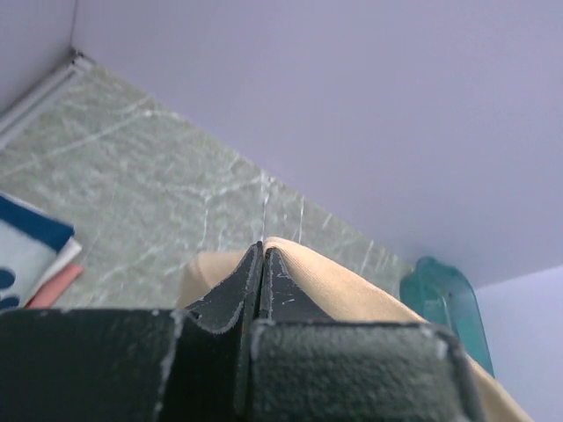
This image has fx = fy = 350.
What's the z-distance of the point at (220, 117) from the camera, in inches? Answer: Its depth is about 29.0 in.
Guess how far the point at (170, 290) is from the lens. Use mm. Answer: That's 580 mm.
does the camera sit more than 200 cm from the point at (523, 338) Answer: no
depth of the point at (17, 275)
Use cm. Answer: I'd estimate 37.7 cm.
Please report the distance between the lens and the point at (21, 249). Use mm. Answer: Looks like 389 mm.
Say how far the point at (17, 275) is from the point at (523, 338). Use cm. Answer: Around 103.6 cm, point to point.
